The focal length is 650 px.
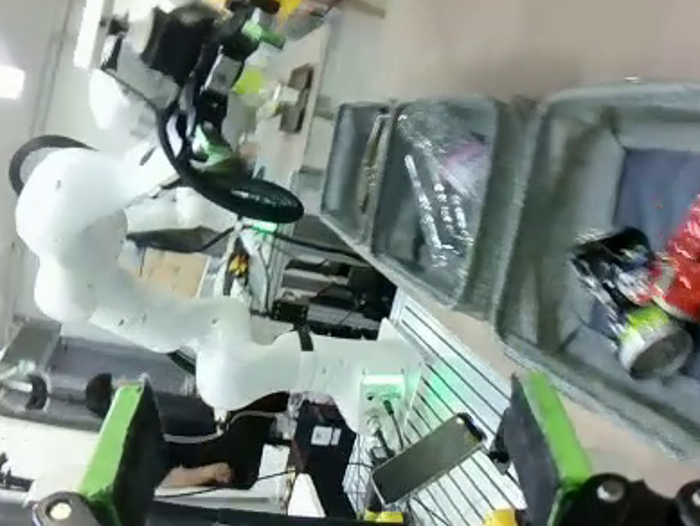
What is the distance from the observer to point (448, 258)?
83.0 cm

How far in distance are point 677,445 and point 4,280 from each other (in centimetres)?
541.8

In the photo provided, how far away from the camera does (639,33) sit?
0.54m

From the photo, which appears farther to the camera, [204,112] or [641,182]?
[204,112]

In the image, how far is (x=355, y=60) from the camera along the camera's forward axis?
2.80 m

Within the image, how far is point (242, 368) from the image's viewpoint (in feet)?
3.83

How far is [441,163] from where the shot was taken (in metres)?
0.83

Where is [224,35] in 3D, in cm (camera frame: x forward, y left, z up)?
(52.0, 10.6, 19.2)

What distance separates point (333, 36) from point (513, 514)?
7.110ft

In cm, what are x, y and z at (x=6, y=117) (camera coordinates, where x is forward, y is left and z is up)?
(430.6, 255.8, 105.7)

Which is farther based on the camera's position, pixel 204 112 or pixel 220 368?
pixel 220 368

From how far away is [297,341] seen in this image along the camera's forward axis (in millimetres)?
1205

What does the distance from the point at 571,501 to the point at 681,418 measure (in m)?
0.38

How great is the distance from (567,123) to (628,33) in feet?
0.39

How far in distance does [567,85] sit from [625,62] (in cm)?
9.3

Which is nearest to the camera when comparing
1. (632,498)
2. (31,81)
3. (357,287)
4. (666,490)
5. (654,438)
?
(632,498)

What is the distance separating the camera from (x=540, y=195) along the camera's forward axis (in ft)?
1.85

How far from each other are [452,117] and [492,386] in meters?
0.41

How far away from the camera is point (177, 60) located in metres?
0.55

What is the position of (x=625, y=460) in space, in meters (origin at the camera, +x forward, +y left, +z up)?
(0.487, -0.226, -0.163)

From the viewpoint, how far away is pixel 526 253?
571 mm

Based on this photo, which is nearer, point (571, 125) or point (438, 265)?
point (571, 125)

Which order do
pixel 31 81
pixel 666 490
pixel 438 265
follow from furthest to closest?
pixel 31 81
pixel 438 265
pixel 666 490
